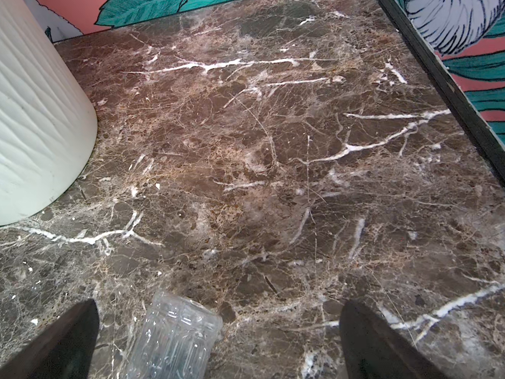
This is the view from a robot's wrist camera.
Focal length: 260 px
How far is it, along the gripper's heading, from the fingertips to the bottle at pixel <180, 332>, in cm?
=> 5.9 cm
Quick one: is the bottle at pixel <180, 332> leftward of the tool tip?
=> Yep
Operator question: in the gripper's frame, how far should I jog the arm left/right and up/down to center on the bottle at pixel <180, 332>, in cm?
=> Left by 2.5 cm and down by 10.0 cm
